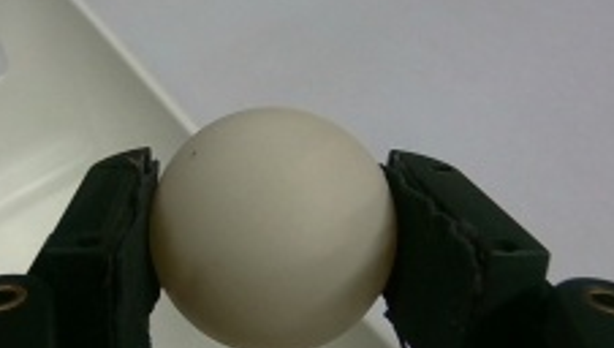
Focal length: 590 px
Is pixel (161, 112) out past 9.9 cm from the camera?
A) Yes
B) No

A

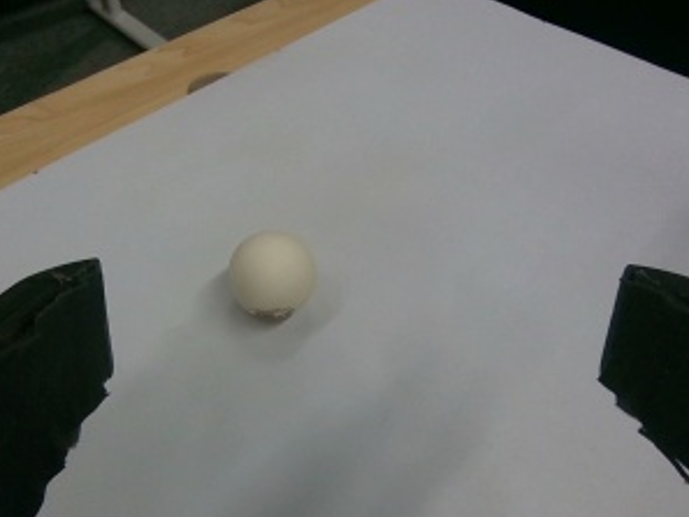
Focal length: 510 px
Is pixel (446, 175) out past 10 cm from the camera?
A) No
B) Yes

B

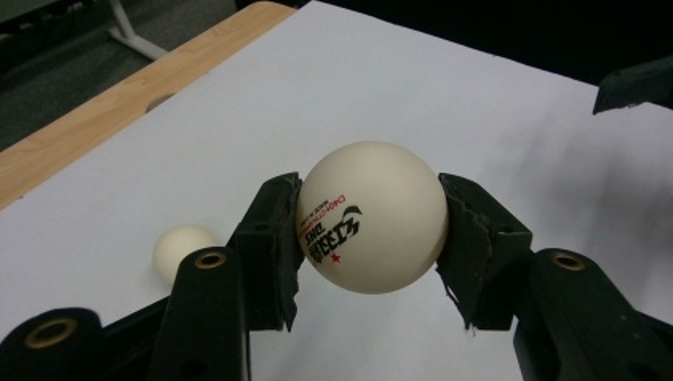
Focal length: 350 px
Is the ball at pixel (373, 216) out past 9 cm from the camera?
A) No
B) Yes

A

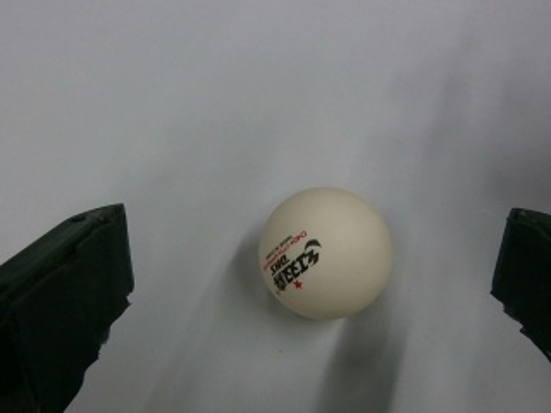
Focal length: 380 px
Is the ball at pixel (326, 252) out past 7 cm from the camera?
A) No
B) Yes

B

